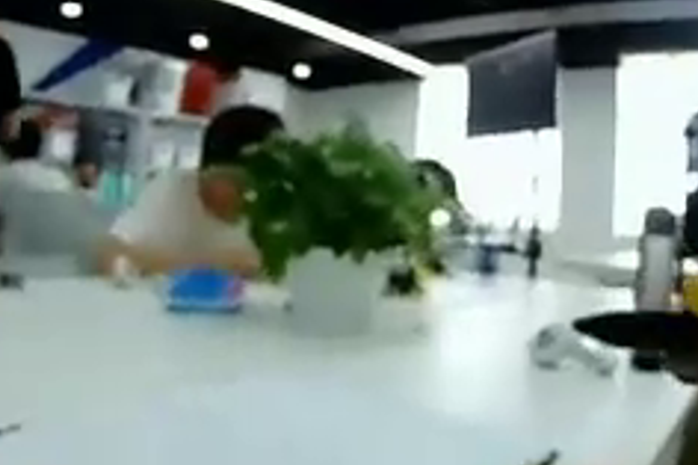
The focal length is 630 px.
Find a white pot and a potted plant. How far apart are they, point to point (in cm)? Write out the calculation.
White pot: pixel (332, 291), depth ≈ 94.9 cm
Potted plant: pixel (332, 202), depth ≈ 88.3 cm
Difference in the image plane ≈ 13.3 cm
Depth difference = 94.9 − 88.3 = 6.6 cm
Total distance = √(difference in the image plane² + depth difference²) = √(13.3² + 6.6²) = 14.8 cm
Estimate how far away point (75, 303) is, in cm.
101.1
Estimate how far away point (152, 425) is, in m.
0.471
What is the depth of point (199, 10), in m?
5.776
